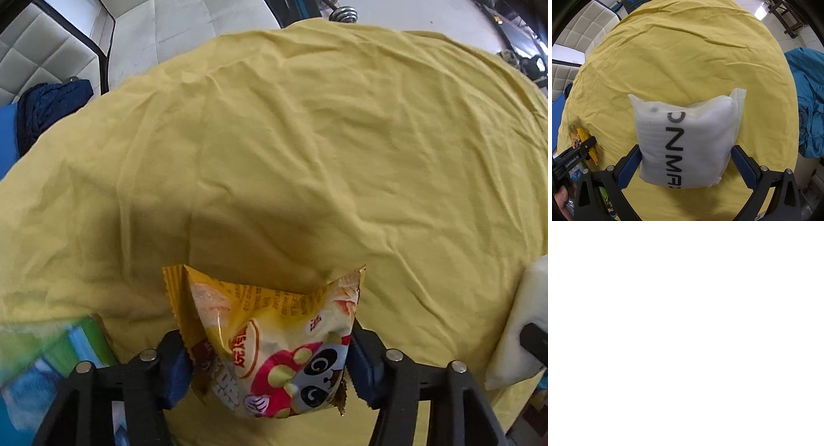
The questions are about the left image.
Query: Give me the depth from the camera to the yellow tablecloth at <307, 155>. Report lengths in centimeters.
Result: The camera is 10.2 cm from the yellow tablecloth at <307, 155>.
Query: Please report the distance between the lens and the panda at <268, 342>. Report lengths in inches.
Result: Maybe 2.9 in.
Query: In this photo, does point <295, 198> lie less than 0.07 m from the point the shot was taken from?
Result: No
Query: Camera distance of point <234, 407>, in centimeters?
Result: Point <234, 407> sits about 7.3 cm away.
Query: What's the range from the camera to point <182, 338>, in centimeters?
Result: Point <182, 338> sits about 7.5 cm away.
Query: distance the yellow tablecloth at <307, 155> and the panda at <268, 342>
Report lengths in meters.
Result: Around 0.078 m.
